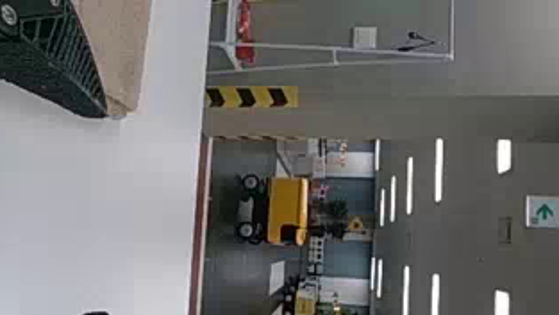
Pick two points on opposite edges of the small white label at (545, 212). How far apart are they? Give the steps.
Real size ~ 23.6 cm
Opposite edges: (545, 195), (545, 228)
Apparent size = 228 - 195 = 33 px
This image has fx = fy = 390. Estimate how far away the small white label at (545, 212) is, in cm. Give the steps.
Distance from the camera = focal length * real size / apparent size = 390 * 23.6 / 33 = 278.9 cm
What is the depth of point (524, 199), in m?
3.496
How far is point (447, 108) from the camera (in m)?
2.252
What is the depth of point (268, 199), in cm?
454.5
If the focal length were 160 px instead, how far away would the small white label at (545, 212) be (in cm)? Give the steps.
Distance from the camera = focal length * real size / apparent size = 160 * 23.6 / 33 = 114.4 cm
